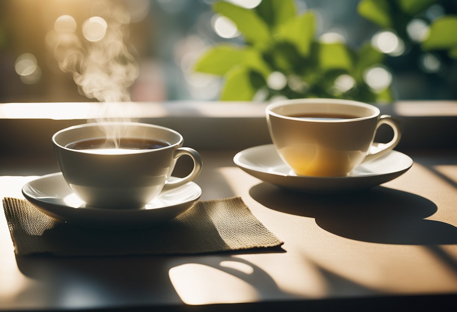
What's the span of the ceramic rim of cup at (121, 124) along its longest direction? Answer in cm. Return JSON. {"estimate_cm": 11.2}
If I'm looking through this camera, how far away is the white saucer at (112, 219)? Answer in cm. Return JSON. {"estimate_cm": 57.6}
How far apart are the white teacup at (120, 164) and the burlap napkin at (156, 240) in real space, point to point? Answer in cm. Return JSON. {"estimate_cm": 6.6}
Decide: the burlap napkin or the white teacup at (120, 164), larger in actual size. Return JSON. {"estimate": "burlap napkin"}
